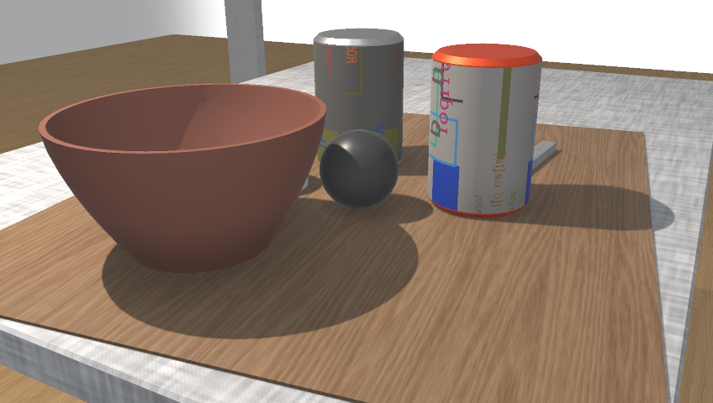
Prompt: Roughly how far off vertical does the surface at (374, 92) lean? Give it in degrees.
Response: 0

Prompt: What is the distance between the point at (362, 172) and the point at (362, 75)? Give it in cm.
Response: 10

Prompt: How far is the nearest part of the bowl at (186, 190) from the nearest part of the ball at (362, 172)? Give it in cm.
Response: 2

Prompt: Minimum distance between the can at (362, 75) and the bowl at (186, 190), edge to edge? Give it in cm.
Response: 7

